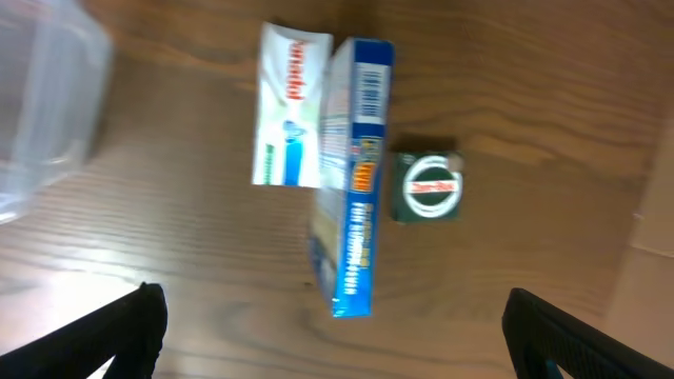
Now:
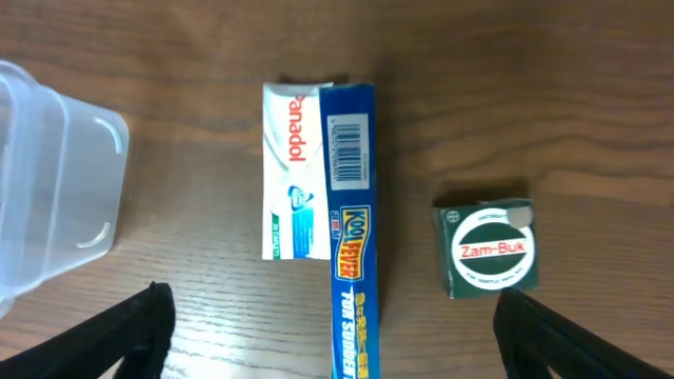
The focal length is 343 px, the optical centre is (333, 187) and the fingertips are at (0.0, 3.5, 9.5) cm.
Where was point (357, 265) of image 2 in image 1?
[370, 182]
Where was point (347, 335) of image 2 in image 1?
[352, 234]
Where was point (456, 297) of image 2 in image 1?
[401, 221]
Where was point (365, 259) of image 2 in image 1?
[376, 178]
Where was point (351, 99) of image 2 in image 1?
[378, 52]
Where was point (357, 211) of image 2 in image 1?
[373, 140]
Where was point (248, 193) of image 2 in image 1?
[233, 123]
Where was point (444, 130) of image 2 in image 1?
[406, 90]
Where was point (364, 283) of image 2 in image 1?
[373, 196]
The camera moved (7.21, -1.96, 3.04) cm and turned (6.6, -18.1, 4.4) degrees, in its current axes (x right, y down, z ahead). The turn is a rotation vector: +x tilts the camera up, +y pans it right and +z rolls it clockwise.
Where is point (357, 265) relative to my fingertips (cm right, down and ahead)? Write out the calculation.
Match in image 1: (370, 182)
Lens distortion: small
With the camera's turn undone = (370, 182) rotated by (-6.6, 18.1, -4.4) degrees = (489, 216)
Shift in x = 489 − 357 = 132 px
Pixels from centre = 489 − 333 = 156 px
Depth = (focal length × move right − pixels from centre × move ahead) / shift = (343 × 7.21 − 156 × 3.04) / 132 = (2473.03 − 474.24) / 132 = 1998.79 / 132 = 15.1 cm
Right of the camera = (x − centre x) × depth / focal length = (357 − 333) × 15.1 / 343 = 1.1 cm
Down from the camera = (y − centre y) × depth / focal length = (265 − 187) × 15.1 / 343 = 3.4 cm
Offset = (right, down, depth) − fingertips = (1.1, 3.4, 15.1) − (0.0, 3.5, 9.5) = (1.1, -0.1, 5.6) cm
Is that point where the fingertips would close? no
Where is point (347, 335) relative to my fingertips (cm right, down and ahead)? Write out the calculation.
Match in image 1: (352, 234)
Lens distortion: small
With the camera's turn undone = (352, 234) rotated by (-6.6, 18.1, -4.4) degrees = (474, 274)
Shift in x = 474 − 347 = 127 px
Pixels from centre = 474 − 333 = 141 px
Depth = (focal length × move right − pixels from centre × move ahead) / shift = (343 × 7.21 − 141 × 3.04) / 127 = (2473.03 − 428.64) / 127 = 2044.39 / 127 = 16.1 cm
Right of the camera = (x − centre x) × depth / focal length = (347 − 333) × 16.1 / 343 = 0.7 cm
Down from the camera = (y − centre y) × depth / focal length = (335 − 187) × 16.1 / 343 = 6.9 cm
Offset = (right, down, depth) − fingertips = (0.7, 6.9, 16.1) − (0.0, 3.5, 9.5) = (0.7, 3.4, 6.6) cm
Is that point where the fingertips would close? no
